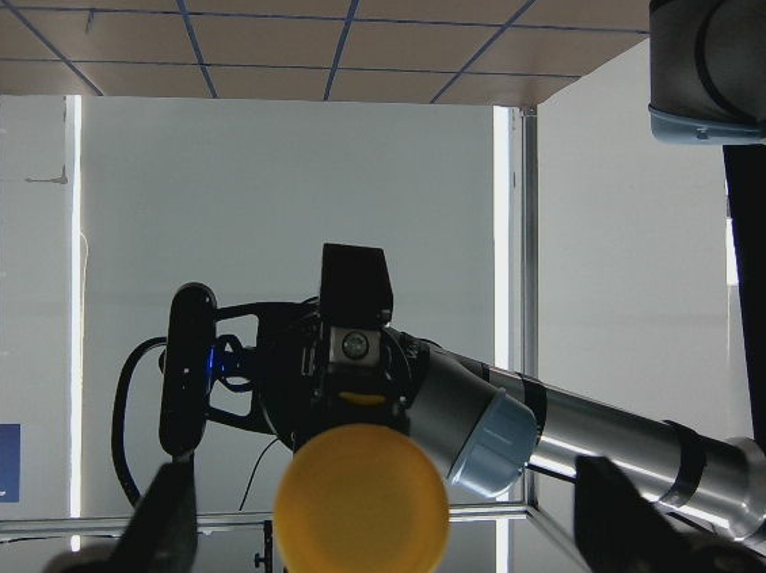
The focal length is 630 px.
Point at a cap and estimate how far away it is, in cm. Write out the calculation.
Position in the image: (361, 504)
Endpoints: (277, 498), (446, 498)
Size in the image = 446 - 277 = 169 px
Real size ≈ 4.1 cm
Distance = focal length × real size / size in the image = 630 × 4.1 / 169 = 15.3 cm
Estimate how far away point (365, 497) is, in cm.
15.0
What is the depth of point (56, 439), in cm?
243.6
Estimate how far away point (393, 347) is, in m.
0.311
